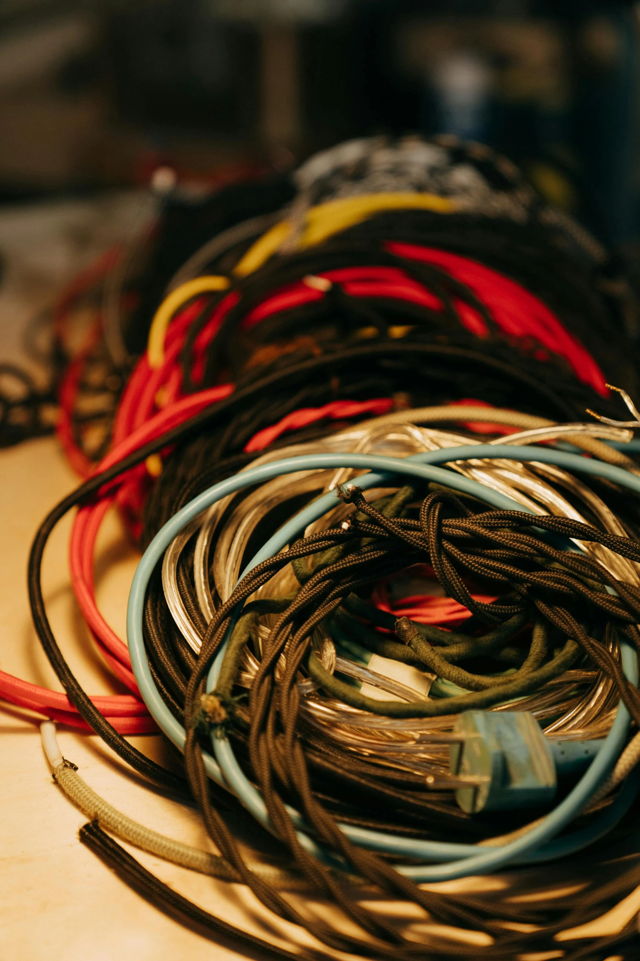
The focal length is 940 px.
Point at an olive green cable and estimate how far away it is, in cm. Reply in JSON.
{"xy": [446, 702], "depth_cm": 39.5}
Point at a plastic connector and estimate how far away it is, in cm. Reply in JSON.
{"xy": [511, 761], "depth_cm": 36.1}
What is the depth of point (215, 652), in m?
0.399
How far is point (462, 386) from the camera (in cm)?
53.7
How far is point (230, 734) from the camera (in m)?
0.382
